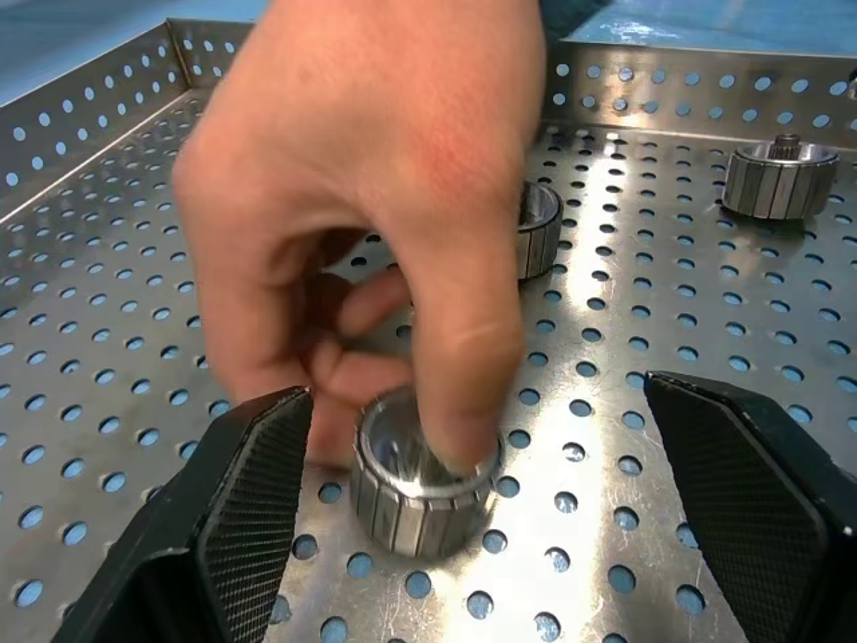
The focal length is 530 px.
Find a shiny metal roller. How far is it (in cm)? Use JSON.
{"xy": [418, 509], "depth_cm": 12.2}
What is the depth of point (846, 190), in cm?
23.9
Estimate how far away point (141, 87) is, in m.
0.31
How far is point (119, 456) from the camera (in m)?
0.16
